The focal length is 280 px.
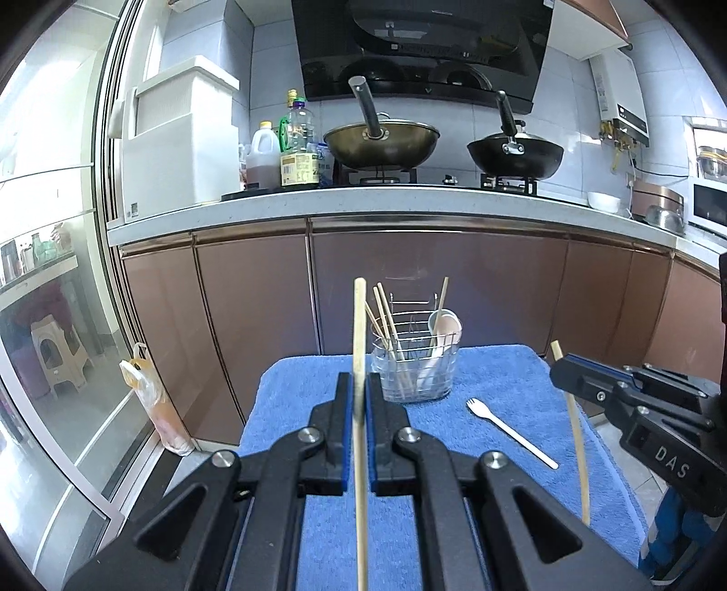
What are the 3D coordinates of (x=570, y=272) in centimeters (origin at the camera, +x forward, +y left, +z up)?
(51.9, -50.0, 7.9)

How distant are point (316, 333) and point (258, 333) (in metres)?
0.135

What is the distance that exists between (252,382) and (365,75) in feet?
3.436

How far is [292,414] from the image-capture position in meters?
0.437

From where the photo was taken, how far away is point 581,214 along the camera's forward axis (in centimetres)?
45.2

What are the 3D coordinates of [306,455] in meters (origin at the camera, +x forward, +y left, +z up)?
(0.074, 0.016, -0.045)

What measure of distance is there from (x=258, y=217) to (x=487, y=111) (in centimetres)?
100.3

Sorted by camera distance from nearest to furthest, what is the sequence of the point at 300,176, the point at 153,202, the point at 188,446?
1. the point at 153,202
2. the point at 300,176
3. the point at 188,446

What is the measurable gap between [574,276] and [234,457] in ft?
2.377

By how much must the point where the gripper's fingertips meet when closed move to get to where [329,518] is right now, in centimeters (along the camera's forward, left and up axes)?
(13.4, 3.6, -22.1)

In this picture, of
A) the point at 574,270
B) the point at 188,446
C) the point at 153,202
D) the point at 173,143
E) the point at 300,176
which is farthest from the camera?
the point at 188,446

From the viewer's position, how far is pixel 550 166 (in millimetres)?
601

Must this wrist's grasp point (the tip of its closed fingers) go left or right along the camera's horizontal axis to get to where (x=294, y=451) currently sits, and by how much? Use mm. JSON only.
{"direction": "left", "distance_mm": 19}

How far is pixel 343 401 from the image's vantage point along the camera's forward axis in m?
0.100

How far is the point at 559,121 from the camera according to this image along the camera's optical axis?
80.5 centimetres

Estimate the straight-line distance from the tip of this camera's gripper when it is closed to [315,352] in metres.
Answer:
0.492

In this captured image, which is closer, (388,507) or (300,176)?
(388,507)

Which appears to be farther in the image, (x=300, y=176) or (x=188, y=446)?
(x=188, y=446)

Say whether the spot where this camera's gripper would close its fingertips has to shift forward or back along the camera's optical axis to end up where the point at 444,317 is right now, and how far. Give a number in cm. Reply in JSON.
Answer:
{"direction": "forward", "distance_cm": 30.1}

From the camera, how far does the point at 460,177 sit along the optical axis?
3.159 feet

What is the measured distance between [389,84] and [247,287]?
855 mm

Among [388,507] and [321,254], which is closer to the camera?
[388,507]

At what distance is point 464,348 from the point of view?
59.1 cm

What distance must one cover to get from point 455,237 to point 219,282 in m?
0.495

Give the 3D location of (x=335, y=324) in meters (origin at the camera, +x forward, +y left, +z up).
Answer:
(0.580, 0.051, -0.038)

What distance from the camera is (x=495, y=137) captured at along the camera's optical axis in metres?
0.592

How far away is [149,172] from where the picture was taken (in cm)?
44.0
